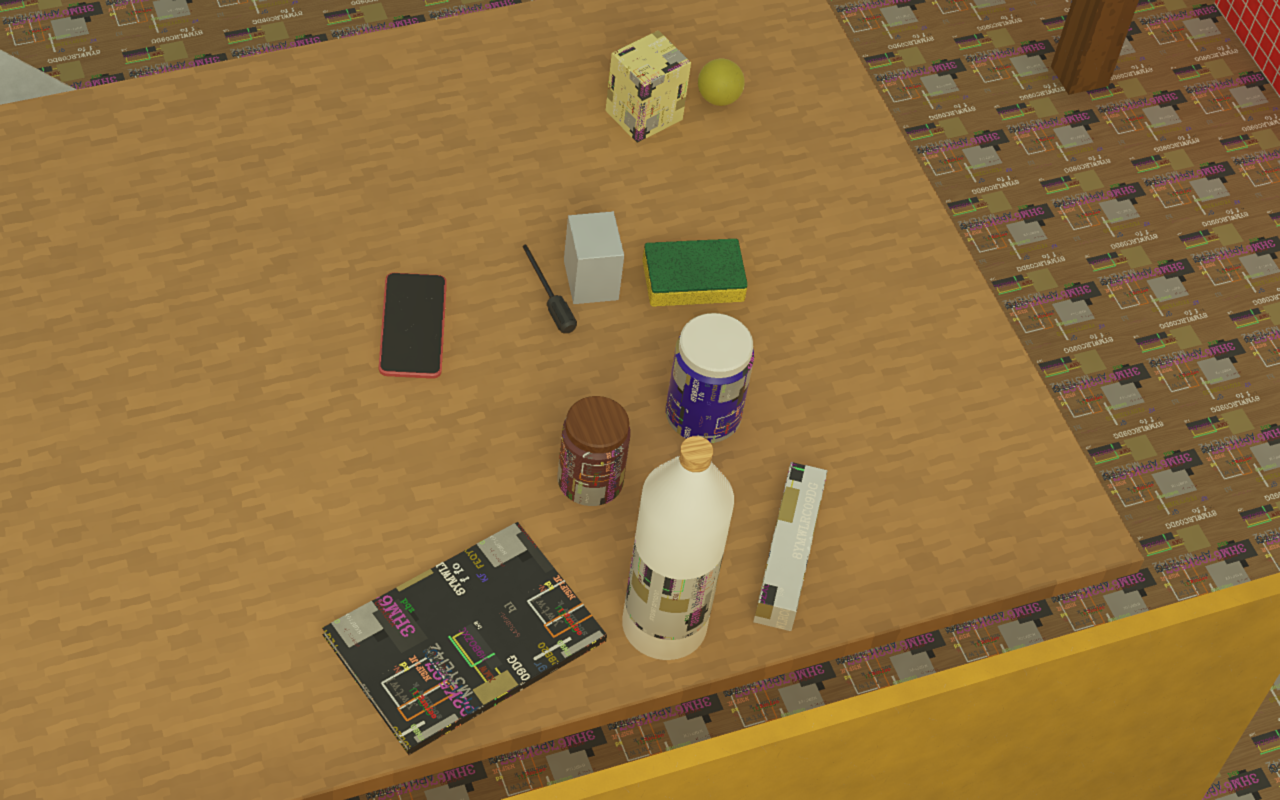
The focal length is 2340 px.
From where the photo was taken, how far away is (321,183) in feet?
8.935

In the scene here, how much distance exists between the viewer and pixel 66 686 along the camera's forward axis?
7.576ft

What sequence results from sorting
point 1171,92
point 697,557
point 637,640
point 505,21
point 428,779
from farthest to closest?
point 1171,92
point 428,779
point 505,21
point 637,640
point 697,557

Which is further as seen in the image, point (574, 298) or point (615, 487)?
point (574, 298)

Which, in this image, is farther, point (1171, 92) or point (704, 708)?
point (1171, 92)

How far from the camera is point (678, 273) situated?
8.696 ft

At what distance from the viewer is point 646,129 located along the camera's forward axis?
2796mm

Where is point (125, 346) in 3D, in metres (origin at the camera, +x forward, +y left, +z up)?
(2.560, 0.562, 0.058)

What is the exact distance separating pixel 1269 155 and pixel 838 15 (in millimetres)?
811

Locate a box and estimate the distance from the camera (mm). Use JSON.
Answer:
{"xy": [790, 547], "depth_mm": 2432}

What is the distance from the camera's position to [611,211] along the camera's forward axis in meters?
2.737

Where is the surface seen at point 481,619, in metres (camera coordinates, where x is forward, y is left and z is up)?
(2.380, 0.161, -0.223)

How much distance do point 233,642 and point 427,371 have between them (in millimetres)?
389

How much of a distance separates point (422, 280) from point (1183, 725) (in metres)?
0.961

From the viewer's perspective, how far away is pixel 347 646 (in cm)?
234.8

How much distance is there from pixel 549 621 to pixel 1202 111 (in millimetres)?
2264

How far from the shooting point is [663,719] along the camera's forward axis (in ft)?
11.113

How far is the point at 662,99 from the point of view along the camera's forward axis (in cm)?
277.1
